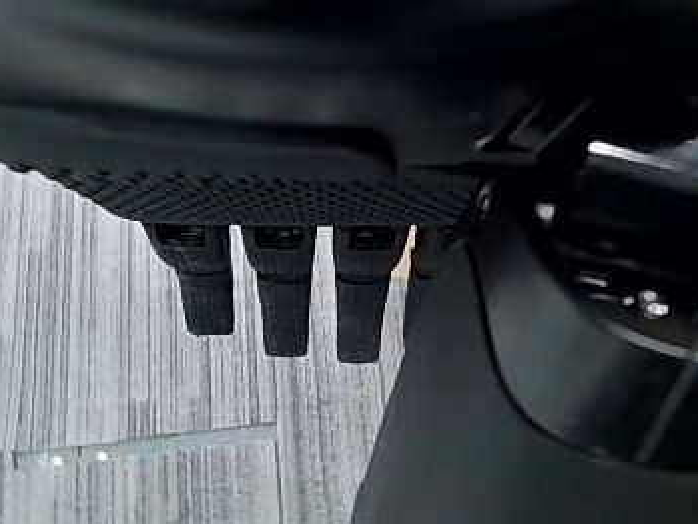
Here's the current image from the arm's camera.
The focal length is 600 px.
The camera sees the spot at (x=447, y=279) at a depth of 72 millimeters.
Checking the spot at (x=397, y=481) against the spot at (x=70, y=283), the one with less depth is the spot at (x=397, y=481).
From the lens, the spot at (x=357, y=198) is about 78 millimeters away.
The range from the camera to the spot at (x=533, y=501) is 63 millimeters.
